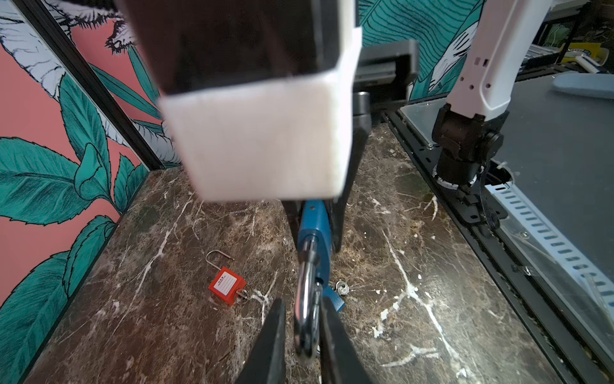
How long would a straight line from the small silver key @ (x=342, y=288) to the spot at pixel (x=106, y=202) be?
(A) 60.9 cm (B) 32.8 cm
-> (A) 60.9 cm
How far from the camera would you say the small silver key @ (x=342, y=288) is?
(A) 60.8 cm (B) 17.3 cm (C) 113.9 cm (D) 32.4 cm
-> (D) 32.4 cm
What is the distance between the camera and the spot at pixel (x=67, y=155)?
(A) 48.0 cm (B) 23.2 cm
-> (A) 48.0 cm
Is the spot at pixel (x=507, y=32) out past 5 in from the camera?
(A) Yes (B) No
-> (A) Yes
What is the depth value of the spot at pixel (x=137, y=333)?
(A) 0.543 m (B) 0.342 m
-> (B) 0.342 m
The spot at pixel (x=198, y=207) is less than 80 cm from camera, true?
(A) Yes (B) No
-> (A) Yes
